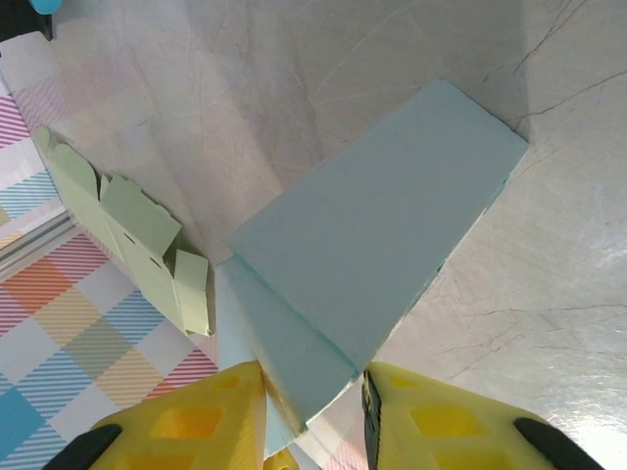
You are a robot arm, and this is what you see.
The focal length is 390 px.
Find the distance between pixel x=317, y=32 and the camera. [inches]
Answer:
6.1 in
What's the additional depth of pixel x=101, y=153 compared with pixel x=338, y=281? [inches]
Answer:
12.5 in
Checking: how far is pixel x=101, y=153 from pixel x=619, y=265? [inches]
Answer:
17.2 in
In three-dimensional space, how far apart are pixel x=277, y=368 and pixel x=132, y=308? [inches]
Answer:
31.3 in
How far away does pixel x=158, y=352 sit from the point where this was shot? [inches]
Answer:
29.8 in
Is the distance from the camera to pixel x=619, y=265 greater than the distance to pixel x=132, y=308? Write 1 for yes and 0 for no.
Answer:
0
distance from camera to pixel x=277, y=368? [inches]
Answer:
3.0 in
